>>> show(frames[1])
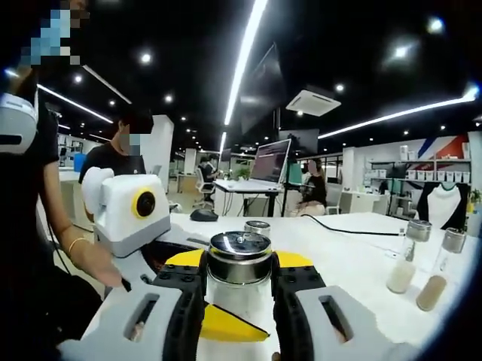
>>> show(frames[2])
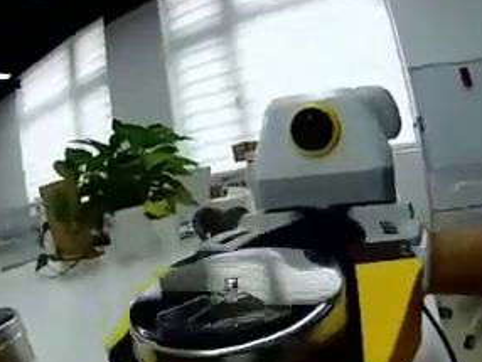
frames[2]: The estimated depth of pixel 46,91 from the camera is 353 centimeters.
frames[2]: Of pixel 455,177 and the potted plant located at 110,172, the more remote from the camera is pixel 455,177.
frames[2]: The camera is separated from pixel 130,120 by 297 centimeters.
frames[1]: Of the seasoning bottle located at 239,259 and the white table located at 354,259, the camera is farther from the white table.
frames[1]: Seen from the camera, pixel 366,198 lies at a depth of 254 centimeters.
